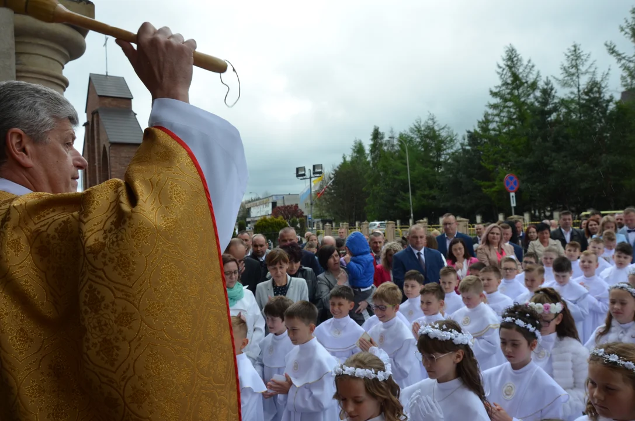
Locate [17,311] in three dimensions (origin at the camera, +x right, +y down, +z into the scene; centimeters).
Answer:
(-67, 22, 117)

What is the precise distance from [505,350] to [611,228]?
7112 millimetres

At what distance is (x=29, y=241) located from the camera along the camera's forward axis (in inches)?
47.7

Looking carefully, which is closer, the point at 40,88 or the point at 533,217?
the point at 40,88

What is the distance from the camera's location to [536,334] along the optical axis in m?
4.46

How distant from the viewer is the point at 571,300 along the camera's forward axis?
7492 mm

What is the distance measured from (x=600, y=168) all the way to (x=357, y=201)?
37047mm

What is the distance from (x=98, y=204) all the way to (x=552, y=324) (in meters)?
4.92

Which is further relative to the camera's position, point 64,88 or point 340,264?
point 340,264

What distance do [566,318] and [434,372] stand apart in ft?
6.57

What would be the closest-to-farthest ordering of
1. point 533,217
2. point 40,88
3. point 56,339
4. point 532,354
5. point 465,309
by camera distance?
point 56,339 → point 40,88 → point 532,354 → point 465,309 → point 533,217

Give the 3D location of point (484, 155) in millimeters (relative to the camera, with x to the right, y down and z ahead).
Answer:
(14441, -4772, 45406)

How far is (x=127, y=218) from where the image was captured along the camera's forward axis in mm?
1196

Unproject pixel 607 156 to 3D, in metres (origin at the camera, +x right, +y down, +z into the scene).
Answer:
(17.36, -3.20, 31.47)

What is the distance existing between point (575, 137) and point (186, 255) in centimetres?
3695

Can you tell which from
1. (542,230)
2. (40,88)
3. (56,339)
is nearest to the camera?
(56,339)

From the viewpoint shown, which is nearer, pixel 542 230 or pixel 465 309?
pixel 465 309

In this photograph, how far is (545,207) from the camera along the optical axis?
36000mm

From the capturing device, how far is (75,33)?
3695 millimetres

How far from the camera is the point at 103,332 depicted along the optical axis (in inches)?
44.8

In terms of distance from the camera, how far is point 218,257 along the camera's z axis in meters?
1.33

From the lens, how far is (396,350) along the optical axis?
559 centimetres

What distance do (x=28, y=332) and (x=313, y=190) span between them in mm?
78588
